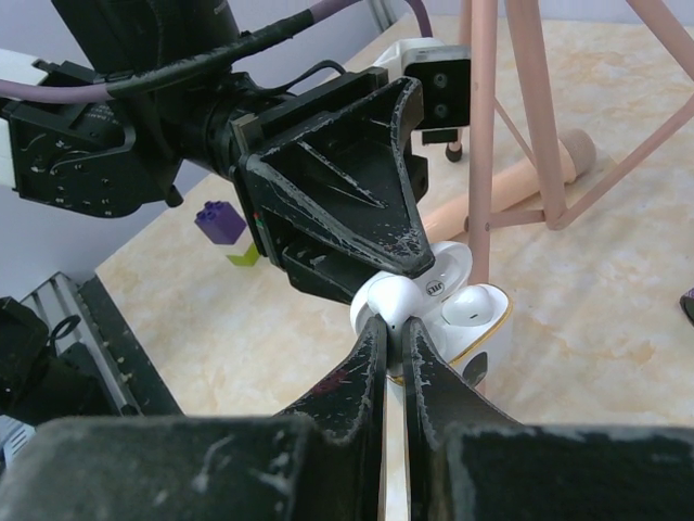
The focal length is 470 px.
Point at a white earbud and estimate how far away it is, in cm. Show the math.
Position in the image: (466, 306)
Edges: (442, 306), (492, 306)
Size in pixels = 492 - 442 = 50 px
Actual size ≈ 1.7 cm
Distance = focal length * actual size / size in pixels = 470 * 1.7 / 50 = 16.0 cm
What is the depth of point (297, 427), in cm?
3.5
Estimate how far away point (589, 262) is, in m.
0.403
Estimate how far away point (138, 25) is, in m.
0.213
